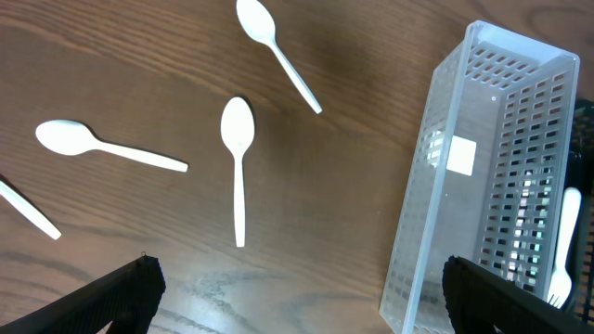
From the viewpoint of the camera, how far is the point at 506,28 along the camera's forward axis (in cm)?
42.0

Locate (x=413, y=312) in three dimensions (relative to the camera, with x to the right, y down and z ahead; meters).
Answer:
(0.101, 0.128, 0.265)

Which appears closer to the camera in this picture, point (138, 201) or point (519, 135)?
point (138, 201)

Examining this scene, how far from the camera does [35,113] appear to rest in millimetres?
331

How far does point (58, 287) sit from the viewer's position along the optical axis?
31.1cm

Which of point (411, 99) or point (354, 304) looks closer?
point (354, 304)

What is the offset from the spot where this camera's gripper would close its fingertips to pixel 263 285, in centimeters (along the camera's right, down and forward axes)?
(-4.0, 9.8, 24.1)

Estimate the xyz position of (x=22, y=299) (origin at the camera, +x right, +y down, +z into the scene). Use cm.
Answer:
(-28.3, 13.5, 30.6)

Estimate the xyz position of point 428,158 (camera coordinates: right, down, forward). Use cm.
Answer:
(14.1, -1.0, 33.0)

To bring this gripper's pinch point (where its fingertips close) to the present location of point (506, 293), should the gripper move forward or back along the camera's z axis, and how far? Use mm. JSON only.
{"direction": "back", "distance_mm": 27}

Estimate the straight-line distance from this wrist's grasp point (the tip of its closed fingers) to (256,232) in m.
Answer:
0.255

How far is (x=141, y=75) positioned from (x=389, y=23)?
320 mm

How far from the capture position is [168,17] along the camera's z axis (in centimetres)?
36.5

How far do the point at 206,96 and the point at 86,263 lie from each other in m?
0.223

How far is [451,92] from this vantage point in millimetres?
308

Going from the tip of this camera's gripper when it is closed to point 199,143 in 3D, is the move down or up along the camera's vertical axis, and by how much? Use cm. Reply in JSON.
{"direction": "up", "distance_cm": 6.2}

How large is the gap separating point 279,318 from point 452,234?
22.9cm

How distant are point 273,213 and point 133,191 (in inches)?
6.19

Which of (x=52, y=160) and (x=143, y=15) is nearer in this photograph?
(x=52, y=160)

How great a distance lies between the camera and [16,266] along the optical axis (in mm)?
309

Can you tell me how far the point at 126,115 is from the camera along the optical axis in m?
0.343

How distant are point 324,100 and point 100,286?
13.07 inches

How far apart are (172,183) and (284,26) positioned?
23.6cm

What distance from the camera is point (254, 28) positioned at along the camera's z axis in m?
0.364

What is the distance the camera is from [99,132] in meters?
0.336
